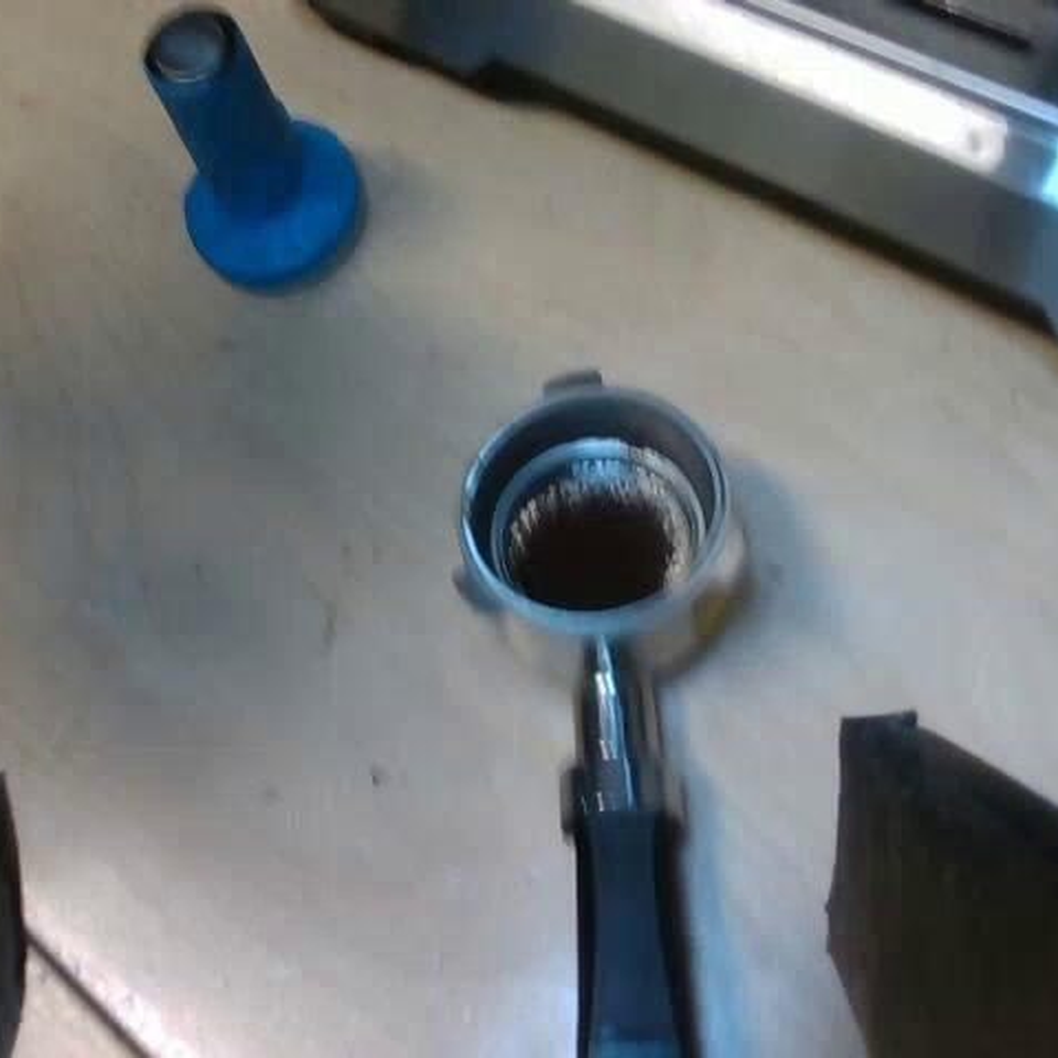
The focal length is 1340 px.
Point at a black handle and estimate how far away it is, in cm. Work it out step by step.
Position in the image: (624, 847)
Endpoints: (581, 933), (676, 931)
Size in pixels = √((676 - 581)² + (933 - 931)²) = 95 px
Physical size ≈ 1.9 cm
Distance = focal length · physical size / size in pixels = 1340 · 1.9 / 95 = 26.8 cm
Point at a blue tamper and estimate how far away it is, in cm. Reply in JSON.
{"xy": [272, 197], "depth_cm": 36.1}
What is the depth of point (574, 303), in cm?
35.7
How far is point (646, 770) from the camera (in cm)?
28.9
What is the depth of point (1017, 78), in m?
0.29
